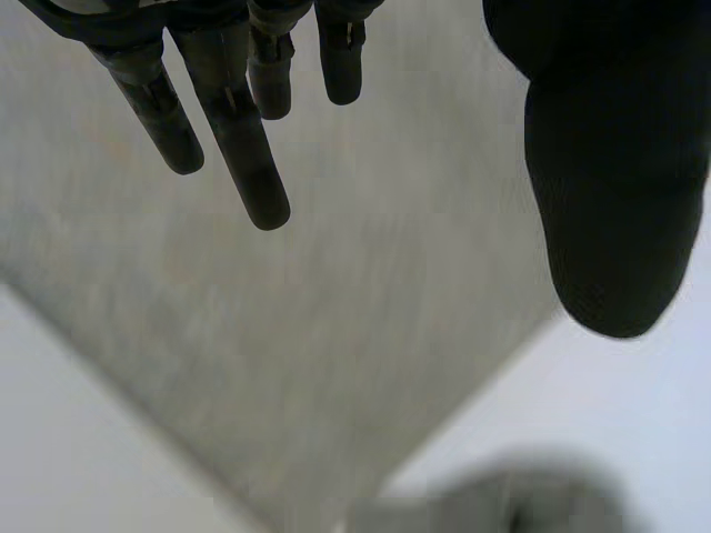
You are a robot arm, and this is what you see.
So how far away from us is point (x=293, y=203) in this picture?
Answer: approximately 0.593 m
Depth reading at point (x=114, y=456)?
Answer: approximately 0.520 m
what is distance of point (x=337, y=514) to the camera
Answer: approximately 0.603 m
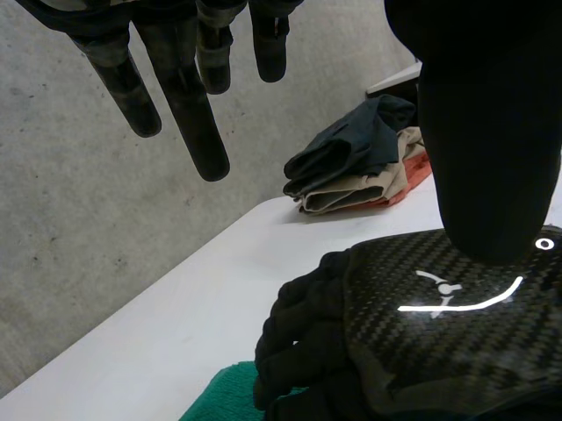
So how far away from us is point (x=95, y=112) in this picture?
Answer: approximately 0.642 m
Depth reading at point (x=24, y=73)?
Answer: approximately 0.558 m
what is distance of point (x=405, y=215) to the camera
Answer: approximately 0.544 m
